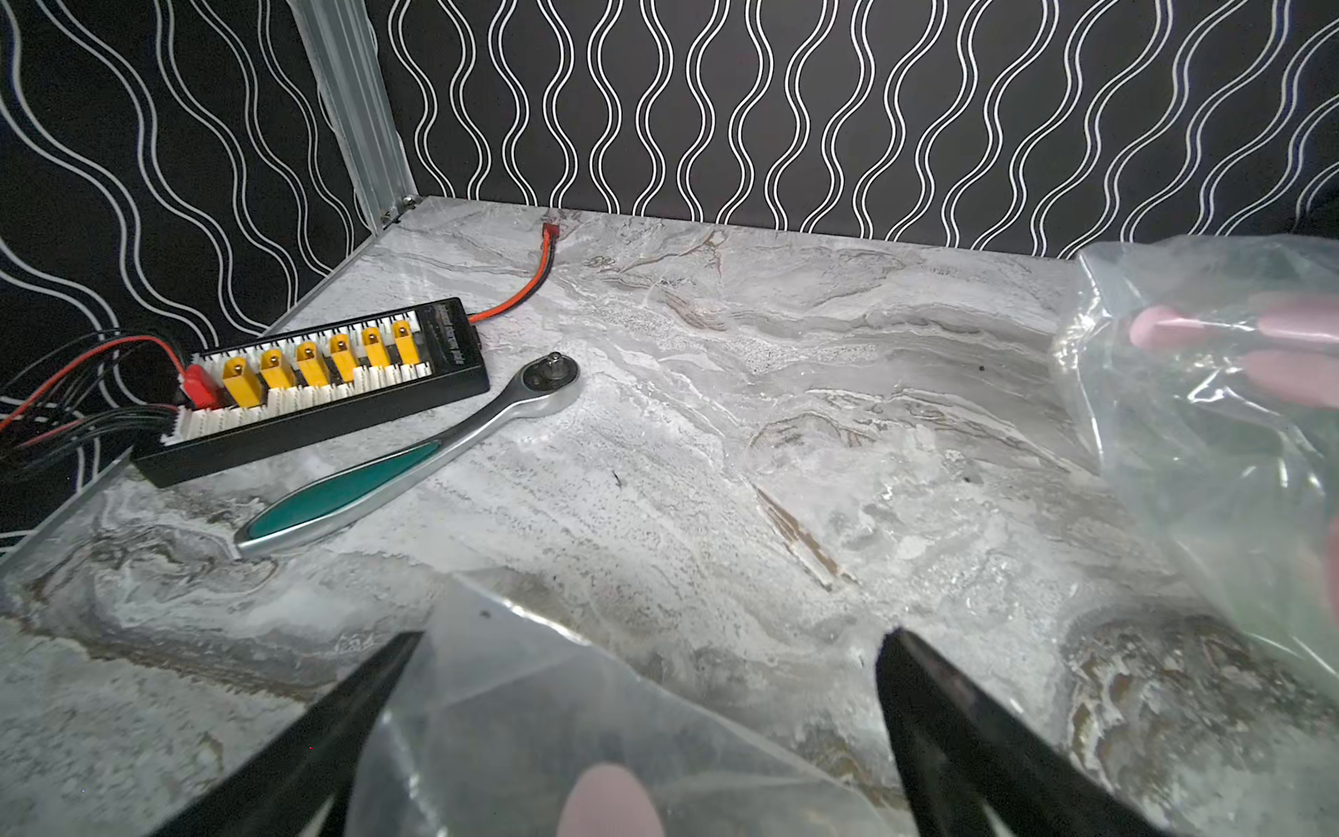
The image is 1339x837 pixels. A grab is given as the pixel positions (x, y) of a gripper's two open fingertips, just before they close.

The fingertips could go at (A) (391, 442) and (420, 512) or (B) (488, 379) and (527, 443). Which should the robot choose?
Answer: A

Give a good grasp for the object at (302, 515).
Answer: [[424, 430], [461, 478]]

